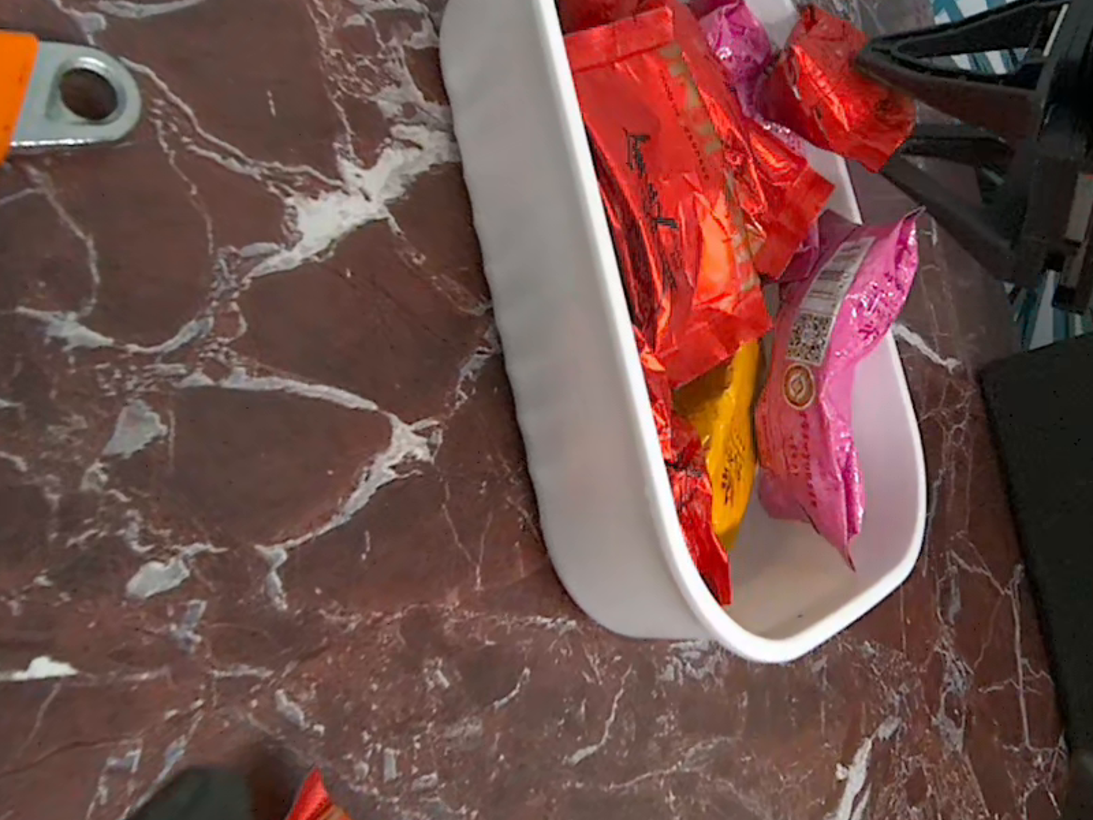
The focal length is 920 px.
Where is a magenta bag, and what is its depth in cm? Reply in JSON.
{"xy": [840, 302], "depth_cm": 32.2}
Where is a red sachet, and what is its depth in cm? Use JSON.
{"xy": [832, 103], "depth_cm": 34.0}
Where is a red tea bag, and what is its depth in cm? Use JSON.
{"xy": [676, 228], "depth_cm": 29.0}
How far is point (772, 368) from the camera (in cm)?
33.0
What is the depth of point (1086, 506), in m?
0.546
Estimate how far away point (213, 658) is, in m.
0.212
